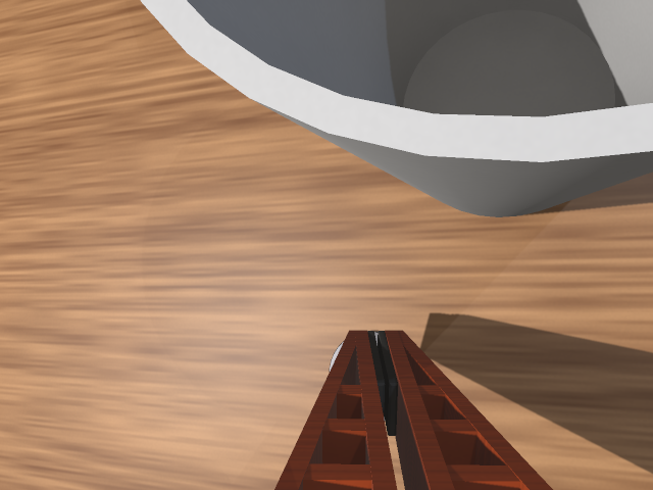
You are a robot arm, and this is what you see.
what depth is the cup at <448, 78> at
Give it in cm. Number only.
13.5
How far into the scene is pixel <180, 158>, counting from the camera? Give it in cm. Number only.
16.5
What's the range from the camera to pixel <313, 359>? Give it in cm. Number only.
14.3
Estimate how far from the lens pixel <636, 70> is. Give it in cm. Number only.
11.0
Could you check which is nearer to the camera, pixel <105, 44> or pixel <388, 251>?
pixel <388, 251>
